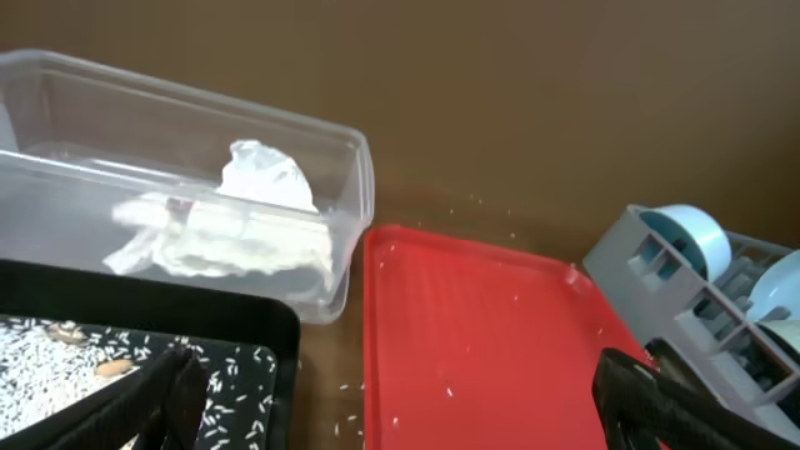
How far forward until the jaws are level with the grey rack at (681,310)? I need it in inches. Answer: 10.4 in.
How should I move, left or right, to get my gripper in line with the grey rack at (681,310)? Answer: Right.
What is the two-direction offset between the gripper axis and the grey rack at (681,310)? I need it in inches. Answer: Right: 11.4 in; down: 7.5 in.
